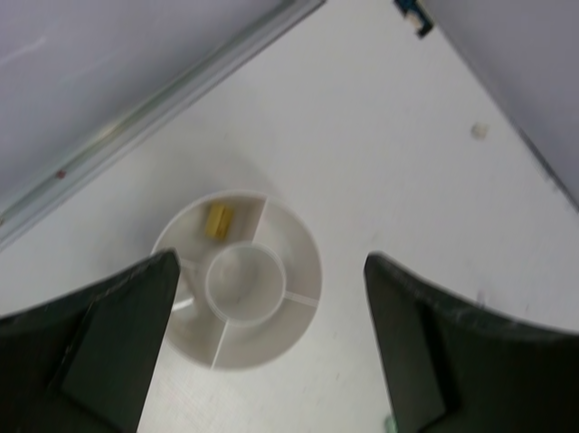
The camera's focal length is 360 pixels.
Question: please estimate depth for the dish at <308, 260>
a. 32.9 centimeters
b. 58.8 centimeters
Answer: a

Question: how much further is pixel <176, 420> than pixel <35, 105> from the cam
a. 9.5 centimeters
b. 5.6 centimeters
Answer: a

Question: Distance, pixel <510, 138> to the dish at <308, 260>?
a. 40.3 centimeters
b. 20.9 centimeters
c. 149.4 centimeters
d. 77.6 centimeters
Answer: a

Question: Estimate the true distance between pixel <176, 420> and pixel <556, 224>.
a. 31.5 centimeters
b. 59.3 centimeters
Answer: b

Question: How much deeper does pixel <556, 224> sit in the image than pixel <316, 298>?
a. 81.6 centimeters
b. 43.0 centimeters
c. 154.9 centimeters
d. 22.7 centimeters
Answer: d

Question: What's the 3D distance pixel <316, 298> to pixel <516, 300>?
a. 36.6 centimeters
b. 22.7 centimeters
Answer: a

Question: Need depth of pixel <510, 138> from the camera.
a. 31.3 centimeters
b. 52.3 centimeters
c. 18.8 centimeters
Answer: b

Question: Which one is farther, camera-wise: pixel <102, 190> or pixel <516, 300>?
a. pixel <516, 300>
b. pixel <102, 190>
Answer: a

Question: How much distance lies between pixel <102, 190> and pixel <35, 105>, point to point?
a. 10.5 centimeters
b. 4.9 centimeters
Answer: a

